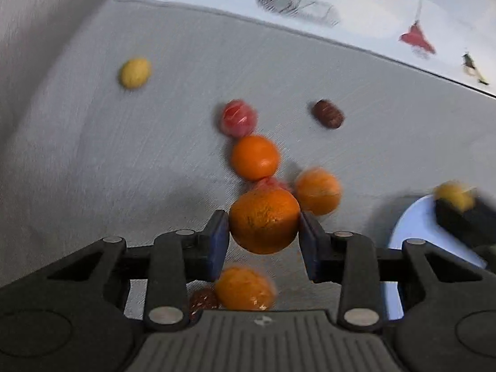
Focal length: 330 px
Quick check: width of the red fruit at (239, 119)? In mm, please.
30
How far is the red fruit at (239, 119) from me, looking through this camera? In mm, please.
275
